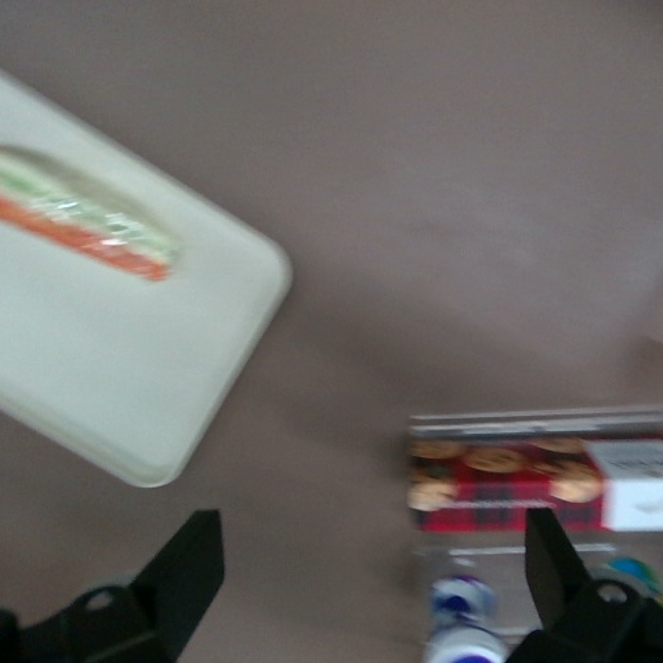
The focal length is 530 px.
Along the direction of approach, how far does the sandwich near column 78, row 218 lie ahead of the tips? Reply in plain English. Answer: That'd be 12.8 inches.
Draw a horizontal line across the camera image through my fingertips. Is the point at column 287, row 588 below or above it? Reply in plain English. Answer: In the camera image, the point at column 287, row 588 is below the fingertips.
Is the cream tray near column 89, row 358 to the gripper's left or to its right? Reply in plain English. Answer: left
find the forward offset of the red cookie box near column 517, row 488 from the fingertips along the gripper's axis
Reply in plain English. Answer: Roughly 8.8 inches ahead of the tips.
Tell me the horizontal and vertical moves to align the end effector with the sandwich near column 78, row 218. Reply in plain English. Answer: Move the gripper 11.3 inches left and 4.4 inches up.
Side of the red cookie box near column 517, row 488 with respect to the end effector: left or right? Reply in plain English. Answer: I'm going with right.
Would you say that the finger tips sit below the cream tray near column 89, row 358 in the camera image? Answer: Yes.
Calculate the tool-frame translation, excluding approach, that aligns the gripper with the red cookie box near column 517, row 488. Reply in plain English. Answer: Aligning the claw with the red cookie box near column 517, row 488 in the gripper frame takes 3.4 inches right and 3.5 inches down.
